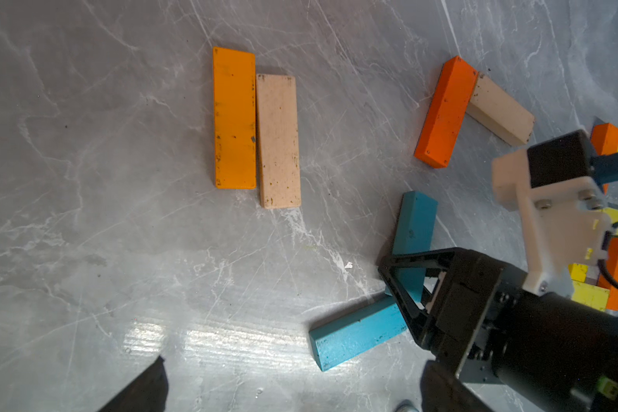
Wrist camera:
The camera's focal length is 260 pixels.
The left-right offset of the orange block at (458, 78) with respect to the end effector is 0.147 m right.
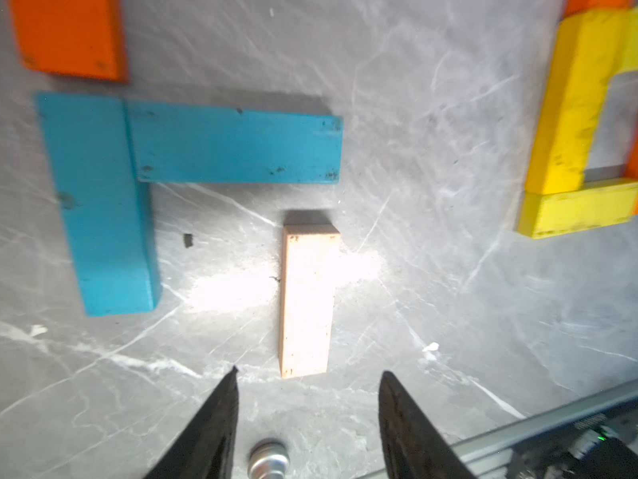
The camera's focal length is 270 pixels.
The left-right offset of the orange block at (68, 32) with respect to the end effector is 0.084 m left.
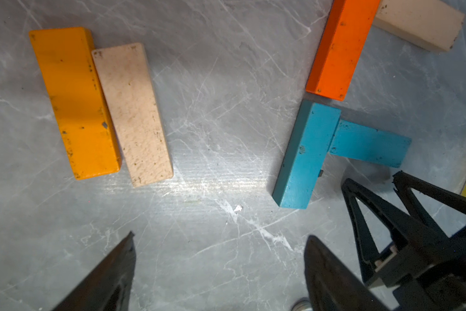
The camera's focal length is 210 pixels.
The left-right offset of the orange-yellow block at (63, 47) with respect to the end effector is 0.090 m left.
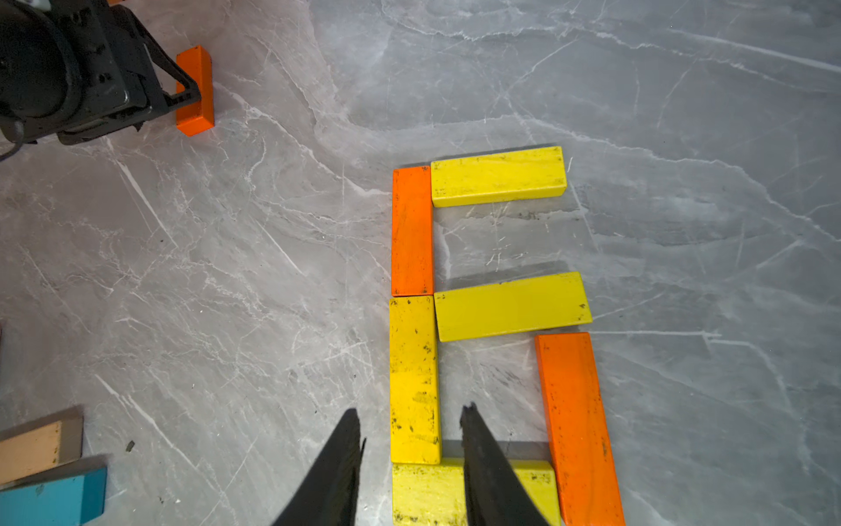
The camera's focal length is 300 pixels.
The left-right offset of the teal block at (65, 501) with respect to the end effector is 0.242 m left.
